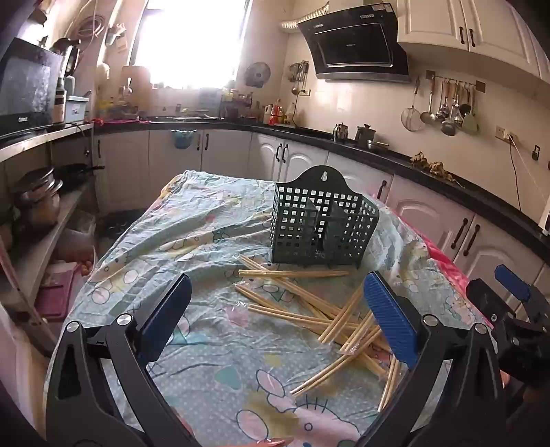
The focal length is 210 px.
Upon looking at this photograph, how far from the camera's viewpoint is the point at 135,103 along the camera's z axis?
4.502 ft

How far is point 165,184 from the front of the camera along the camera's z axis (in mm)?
1409

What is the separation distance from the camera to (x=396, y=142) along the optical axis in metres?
1.20

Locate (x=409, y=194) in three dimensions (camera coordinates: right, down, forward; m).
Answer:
(0.543, -0.098, 0.728)

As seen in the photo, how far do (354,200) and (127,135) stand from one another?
1.44m

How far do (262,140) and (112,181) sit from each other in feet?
3.82

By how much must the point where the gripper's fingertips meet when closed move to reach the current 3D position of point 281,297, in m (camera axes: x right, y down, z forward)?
(0.009, 0.076, 0.155)

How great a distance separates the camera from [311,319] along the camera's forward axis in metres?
0.24

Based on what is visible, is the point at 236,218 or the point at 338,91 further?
the point at 338,91

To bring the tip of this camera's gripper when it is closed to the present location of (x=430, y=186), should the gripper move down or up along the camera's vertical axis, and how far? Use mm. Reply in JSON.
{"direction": "up", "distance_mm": 157}

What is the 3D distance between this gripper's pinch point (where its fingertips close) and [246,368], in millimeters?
133

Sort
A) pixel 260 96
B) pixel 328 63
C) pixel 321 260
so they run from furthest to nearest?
pixel 260 96 → pixel 328 63 → pixel 321 260

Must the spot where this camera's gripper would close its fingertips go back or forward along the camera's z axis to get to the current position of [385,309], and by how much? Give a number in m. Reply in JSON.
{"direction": "back", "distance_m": 0.048}

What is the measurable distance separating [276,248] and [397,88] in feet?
4.84

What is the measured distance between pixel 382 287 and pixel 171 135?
1.55m

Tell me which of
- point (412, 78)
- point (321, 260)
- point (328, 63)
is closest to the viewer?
point (321, 260)

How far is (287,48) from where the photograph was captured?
1.87m

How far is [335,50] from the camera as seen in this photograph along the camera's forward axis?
122.0 cm

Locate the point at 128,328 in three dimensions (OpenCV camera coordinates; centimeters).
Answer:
(-5.3, 3.9, 5.6)

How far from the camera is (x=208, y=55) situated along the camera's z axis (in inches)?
61.91

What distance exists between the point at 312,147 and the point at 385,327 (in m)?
1.17

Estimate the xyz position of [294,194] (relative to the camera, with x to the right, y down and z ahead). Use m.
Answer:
(0.034, -0.045, 0.376)

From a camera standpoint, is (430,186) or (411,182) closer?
(430,186)

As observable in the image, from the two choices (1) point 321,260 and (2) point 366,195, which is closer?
(1) point 321,260

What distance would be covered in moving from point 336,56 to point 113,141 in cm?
176.2

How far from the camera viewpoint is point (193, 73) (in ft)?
5.22

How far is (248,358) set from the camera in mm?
192
